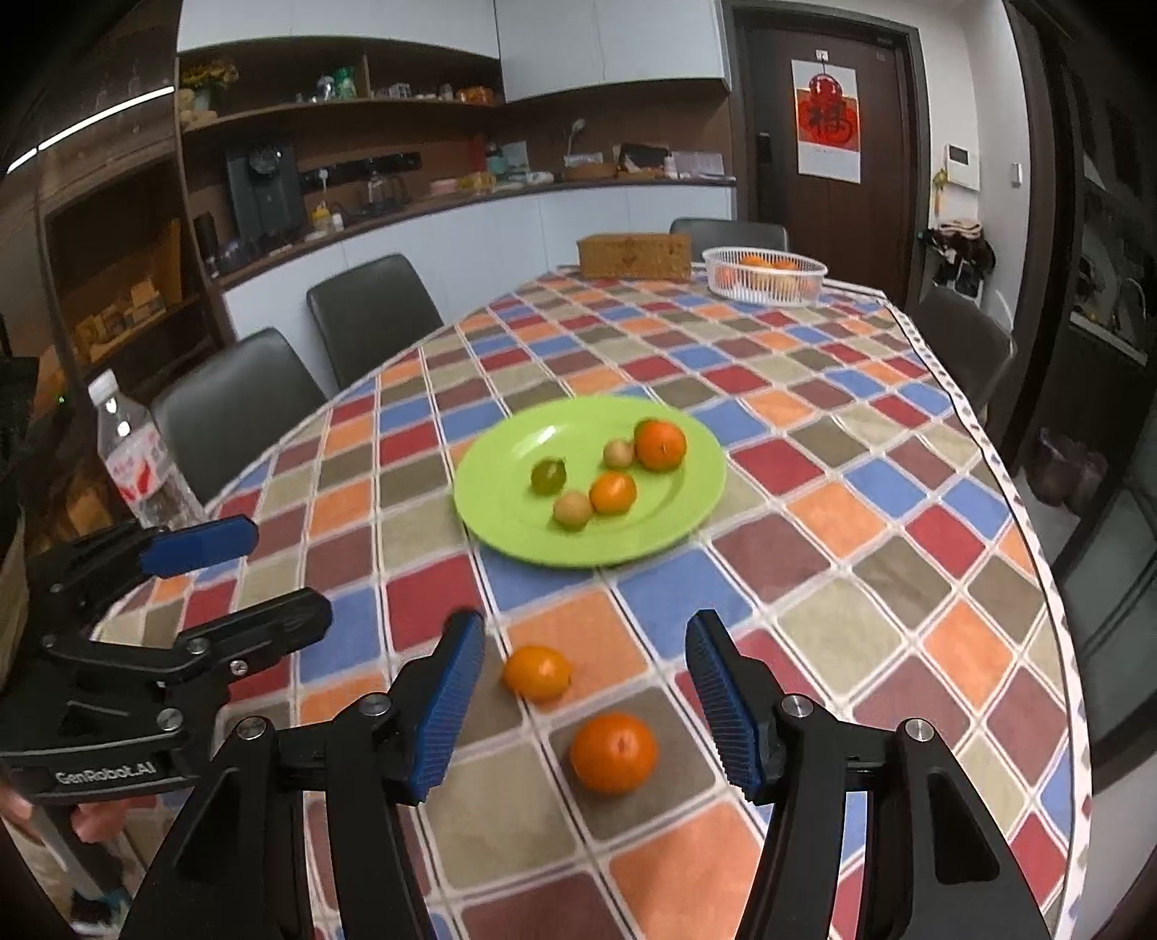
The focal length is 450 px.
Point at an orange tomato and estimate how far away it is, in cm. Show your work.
Position in the image: (660, 445)
Edge pixels: (635, 446), (686, 446)
Size in pixels = 686 - 635 = 51 px
True size ≈ 4.1 cm
Distance from the camera = focal length × true size / size in pixels = 450 × 4.1 / 51 = 36.2 cm
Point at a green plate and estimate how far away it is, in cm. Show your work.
Position in the image: (496, 500)
Edge pixels: (455, 481), (724, 481)
Size in pixels = 724 - 455 = 269 px
True size ≈ 21.4 cm
Distance from the camera = focal length × true size / size in pixels = 450 × 21.4 / 269 = 35.8 cm
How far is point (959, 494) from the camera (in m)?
0.31
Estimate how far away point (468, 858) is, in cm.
15.9
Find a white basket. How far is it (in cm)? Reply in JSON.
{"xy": [729, 278], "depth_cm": 76.3}
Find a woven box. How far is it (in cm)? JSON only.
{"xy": [604, 256], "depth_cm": 91.2}
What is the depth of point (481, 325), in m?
0.76
